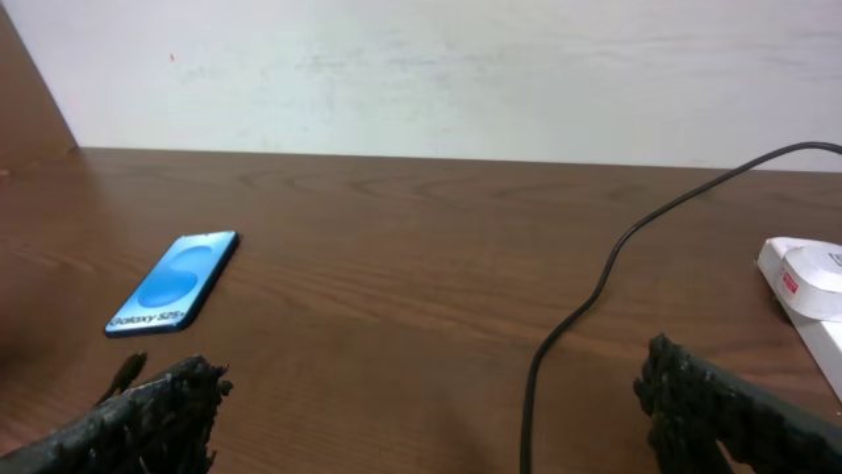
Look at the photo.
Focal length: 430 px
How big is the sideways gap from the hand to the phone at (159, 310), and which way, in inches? 9.2 inches to the left
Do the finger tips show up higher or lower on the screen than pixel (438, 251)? lower
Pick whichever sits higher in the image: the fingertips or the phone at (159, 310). the phone at (159, 310)
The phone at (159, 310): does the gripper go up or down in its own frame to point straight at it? down
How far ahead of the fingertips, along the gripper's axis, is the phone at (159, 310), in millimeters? approximately 245 millimeters
